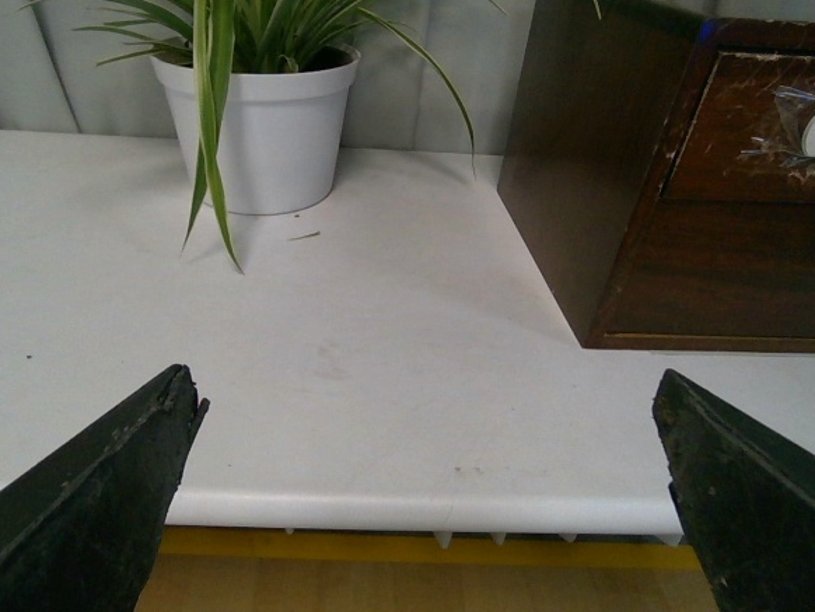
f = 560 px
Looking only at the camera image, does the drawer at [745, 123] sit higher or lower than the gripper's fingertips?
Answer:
higher
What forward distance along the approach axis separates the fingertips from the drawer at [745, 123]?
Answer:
22 centimeters
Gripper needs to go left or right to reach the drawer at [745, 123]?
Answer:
right
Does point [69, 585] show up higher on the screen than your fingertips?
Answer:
no
